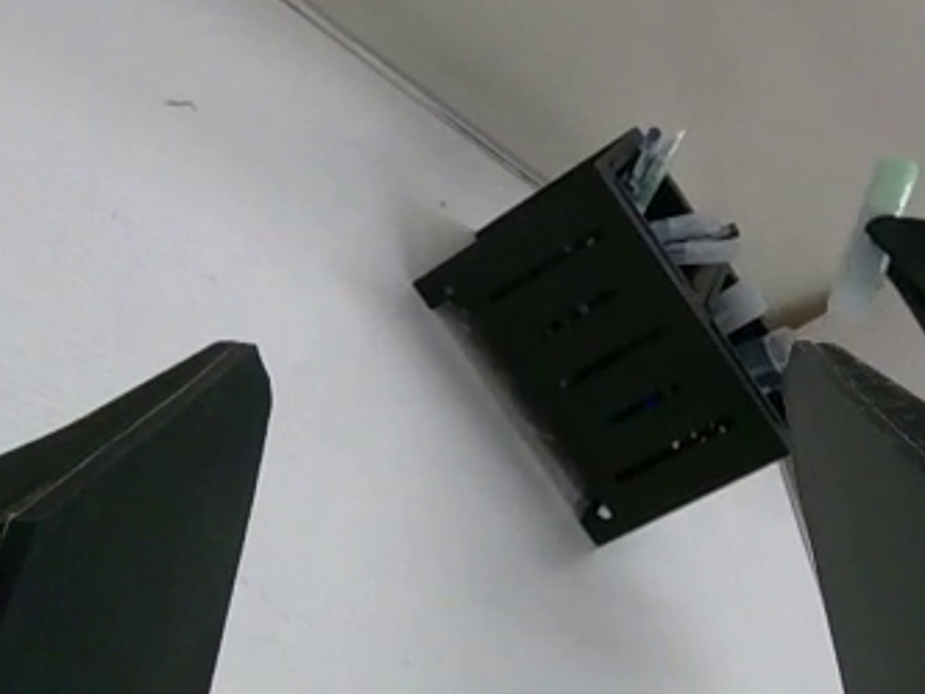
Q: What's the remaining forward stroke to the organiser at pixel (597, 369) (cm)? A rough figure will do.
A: Around 24 centimeters forward.
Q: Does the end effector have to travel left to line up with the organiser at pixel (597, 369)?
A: nope
